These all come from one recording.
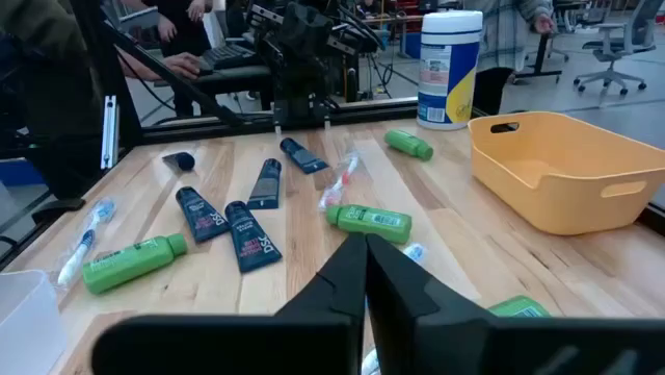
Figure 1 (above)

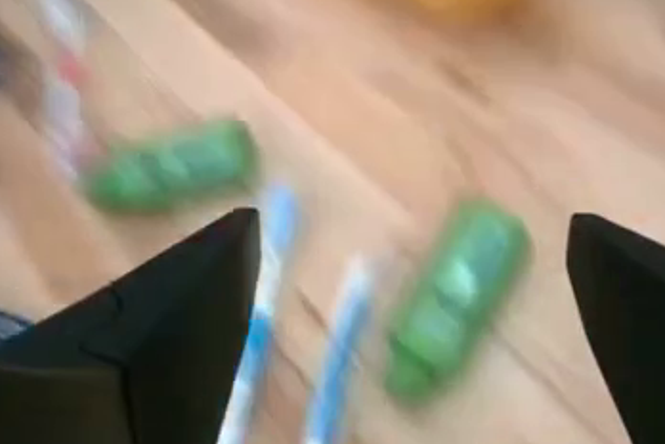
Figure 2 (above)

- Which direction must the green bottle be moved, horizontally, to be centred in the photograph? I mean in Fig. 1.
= right
